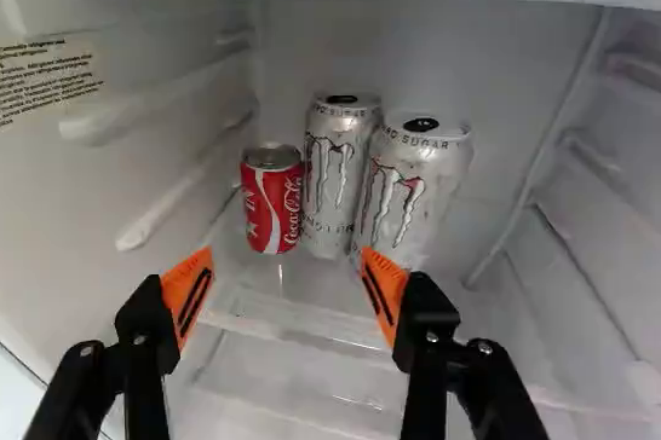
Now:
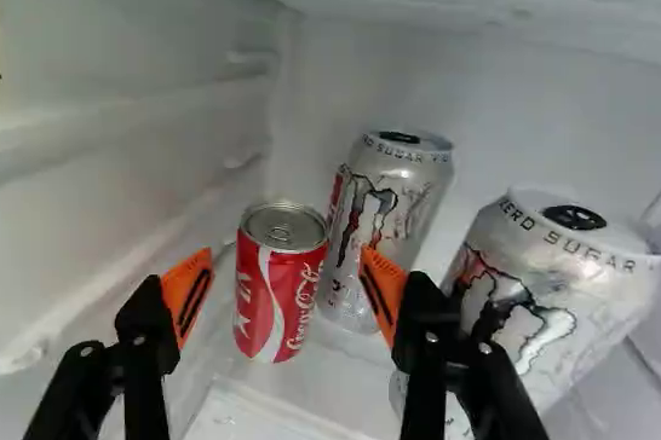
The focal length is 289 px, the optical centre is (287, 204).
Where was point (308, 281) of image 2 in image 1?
[290, 190]
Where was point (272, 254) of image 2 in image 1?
[264, 173]
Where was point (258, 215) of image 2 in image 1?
[252, 153]
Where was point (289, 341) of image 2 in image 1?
[285, 236]
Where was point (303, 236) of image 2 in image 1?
[284, 161]
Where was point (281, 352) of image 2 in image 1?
[281, 245]
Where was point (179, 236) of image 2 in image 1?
[200, 178]
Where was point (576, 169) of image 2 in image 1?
[494, 98]
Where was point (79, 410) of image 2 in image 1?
on the gripper
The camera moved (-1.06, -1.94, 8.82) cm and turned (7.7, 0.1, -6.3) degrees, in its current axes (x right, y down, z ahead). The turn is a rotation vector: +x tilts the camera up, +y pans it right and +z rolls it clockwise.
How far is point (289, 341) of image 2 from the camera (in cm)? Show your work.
Match in image 1: (285, 236)
Lens distortion: small
With the camera's turn undone = (285, 236) rotated by (-7.7, -0.1, 6.3) degrees = (279, 276)
Shift in y = 276 - 341 = -65 px
Pixels from centre = 276 - 204 = 72 px
Depth = (focal length * move down - pixels from centre * move ahead) / shift = (289 * (-1.94) - 72 * 8.82) / (-65) = (-560.66 - 635.04) / (-65) = -1195.7 / (-65) = 18.4 cm
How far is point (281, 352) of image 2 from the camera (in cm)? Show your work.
Match in image 1: (281, 245)
Lens distortion: small
With the camera's turn undone = (281, 245) rotated by (-7.7, -0.1, 6.3) degrees = (274, 285)
Shift in y = 285 - 352 = -67 px
Pixels from centre = 285 - 204 = 81 px
Depth = (focal length * move down - pixels from centre * move ahead) / shift = (289 * (-1.94) - 81 * 8.82) / (-67) = (-560.66 - 714.42) / (-67) = -1275.08 / (-67) = 19.0 cm
